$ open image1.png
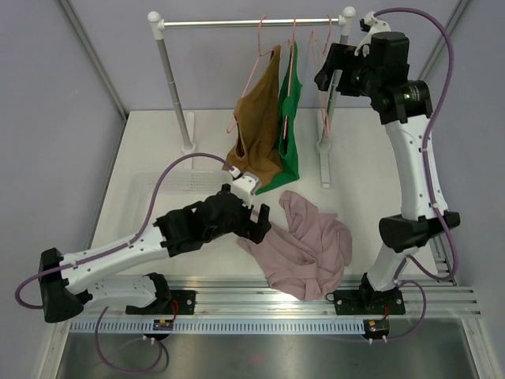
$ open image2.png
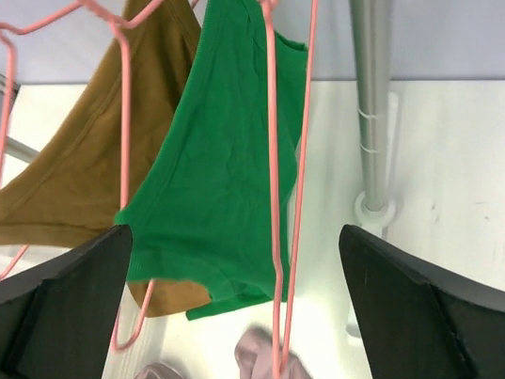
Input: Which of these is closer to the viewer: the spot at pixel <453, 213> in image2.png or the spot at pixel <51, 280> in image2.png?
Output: The spot at pixel <51, 280> in image2.png
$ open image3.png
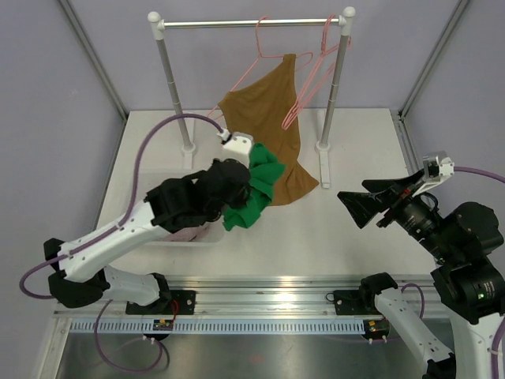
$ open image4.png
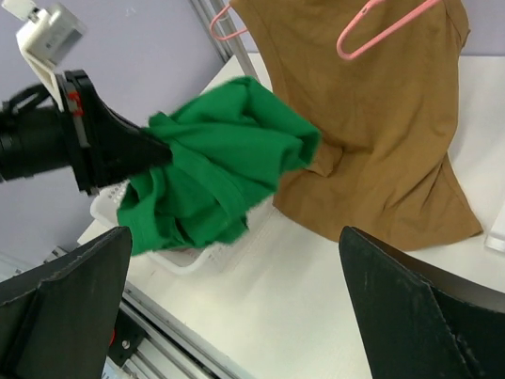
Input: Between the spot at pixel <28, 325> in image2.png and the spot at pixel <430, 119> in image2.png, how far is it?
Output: About 60.4 cm
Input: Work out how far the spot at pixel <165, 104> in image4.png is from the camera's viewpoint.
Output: About 103.0 cm
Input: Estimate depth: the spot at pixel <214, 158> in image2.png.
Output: About 32.3 cm
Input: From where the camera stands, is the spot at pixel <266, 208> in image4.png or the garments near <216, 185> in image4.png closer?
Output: The garments near <216, 185> in image4.png
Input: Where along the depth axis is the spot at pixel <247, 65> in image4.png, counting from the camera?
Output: About 75.7 cm
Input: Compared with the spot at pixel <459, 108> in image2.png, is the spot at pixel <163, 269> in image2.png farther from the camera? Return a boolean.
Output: False
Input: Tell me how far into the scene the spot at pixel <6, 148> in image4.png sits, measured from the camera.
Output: About 28.1 cm
